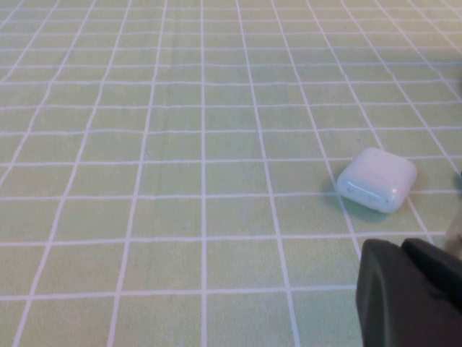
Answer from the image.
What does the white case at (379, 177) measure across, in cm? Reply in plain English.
The span of the white case at (379, 177) from edge to edge is 4.2 centimeters.
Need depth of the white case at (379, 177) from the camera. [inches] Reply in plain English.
The distance between the lens and the white case at (379, 177) is 11.6 inches.
